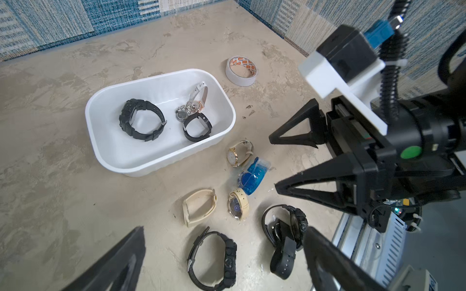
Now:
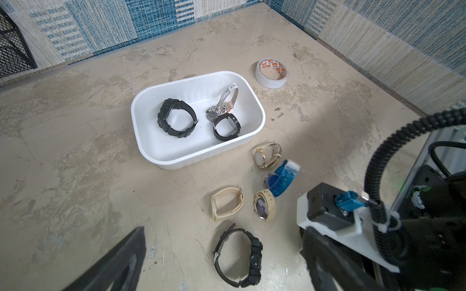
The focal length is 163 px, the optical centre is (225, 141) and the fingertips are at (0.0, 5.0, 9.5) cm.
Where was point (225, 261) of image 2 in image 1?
[200, 266]
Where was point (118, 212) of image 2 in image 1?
[75, 230]
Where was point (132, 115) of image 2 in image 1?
[87, 119]
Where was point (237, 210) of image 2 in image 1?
[211, 212]
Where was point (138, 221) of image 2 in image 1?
[101, 237]
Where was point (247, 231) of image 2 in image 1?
[221, 233]
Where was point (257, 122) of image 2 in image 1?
[228, 120]
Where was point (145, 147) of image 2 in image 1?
[105, 154]
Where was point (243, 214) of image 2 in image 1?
[217, 216]
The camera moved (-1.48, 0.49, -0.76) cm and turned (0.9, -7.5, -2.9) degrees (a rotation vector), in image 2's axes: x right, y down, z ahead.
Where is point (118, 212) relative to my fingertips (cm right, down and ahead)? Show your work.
Same point in image 1: (75, 230)
Lens distortion: small
Corrected for the turn = (75, 230) rotated by (-0.9, 7.5, 2.9) degrees = (106, 218)
Shift in x = 106 - 118 = -12 px
Pixels from centre = 106 - 225 = -119 px
Depth = (focal length * move right - pixels from centre * move ahead) / shift = (163 * (-1.48) - (-119) * (-0.76)) / (-12) = (-241.24 - 90.44) / (-12) = -331.68 / (-12) = 27.6 cm
Right of the camera ≈ -18.1 cm
Down from the camera ≈ 11.4 cm
From the fingertips = (right, down, depth) - fingertips = (-18.1, 11.4, 27.6) - (0.0, 5.0, 9.5) = (-18.1, 6.4, 18.1) cm
Would closing now pinch that exact spot? no
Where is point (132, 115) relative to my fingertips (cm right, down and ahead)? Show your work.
Same point in image 1: (87, 119)
Lens distortion: small
Corrected for the turn = (87, 119) rotated by (-0.9, 7.5, 2.9) degrees = (121, 118)
Shift in x = 121 - 132 = -11 px
Pixels from centre = 121 - 225 = -104 px
Depth = (focal length * move right - pixels from centre * move ahead) / shift = (163 * (-1.48) - (-104) * (-0.76)) / (-11) = (-241.24 - 79.04) / (-11) = -320.28 / (-11) = 29.1 cm
Right of the camera ≈ -16.4 cm
Down from the camera ≈ -4.2 cm
From the fingertips = (right, down, depth) - fingertips = (-16.4, -4.2, 29.1) - (0.0, 5.0, 9.5) = (-16.4, -9.2, 19.6) cm
Would closing now pinch that exact spot? no
